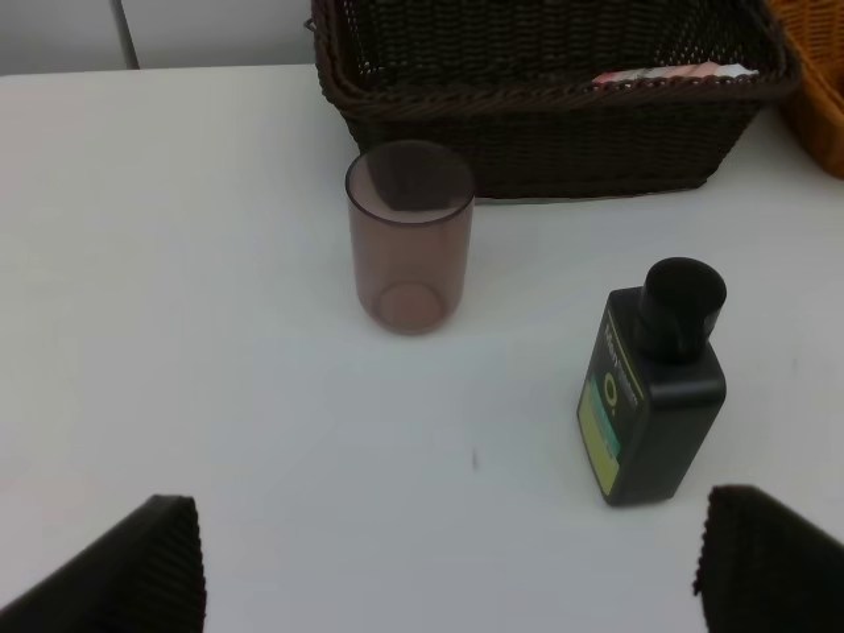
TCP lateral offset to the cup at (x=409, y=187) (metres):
left by 0.012
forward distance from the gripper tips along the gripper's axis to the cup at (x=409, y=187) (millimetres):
330
